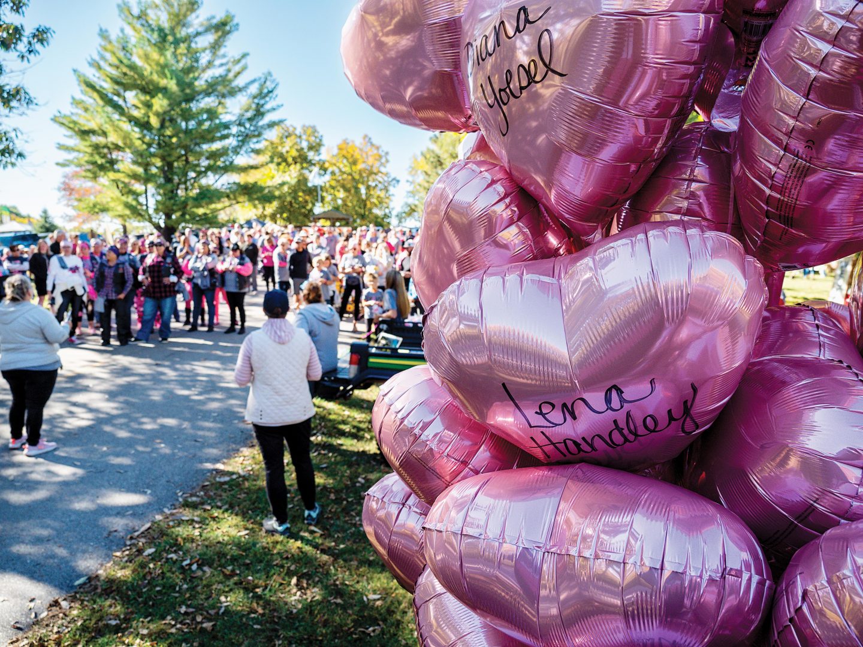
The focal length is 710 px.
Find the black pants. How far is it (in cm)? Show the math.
Position in the image: (278, 464)
Endpoints: (284, 425), (286, 520)
Apparent span = √((286 − 284)² + (520 − 425)²) = 95 px
True span ≈ 65.4 cm
Distance from the camera = focal length × true span ÷ apparent span = 710 × 65.4 ÷ 95 = 488.8 cm
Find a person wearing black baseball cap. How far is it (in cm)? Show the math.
Position in the image: (280, 405)
Endpoints: (272, 290), (289, 529)
Apparent span = √((289 − 272)² + (529 − 290)²) = 240 px
True span ≈ 159.1 cm
Distance from the camera = focal length × true span ÷ apparent span = 710 × 159.1 ÷ 240 = 470.7 cm
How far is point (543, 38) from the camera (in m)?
1.979
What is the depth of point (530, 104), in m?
2.036
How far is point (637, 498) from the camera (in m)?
1.951
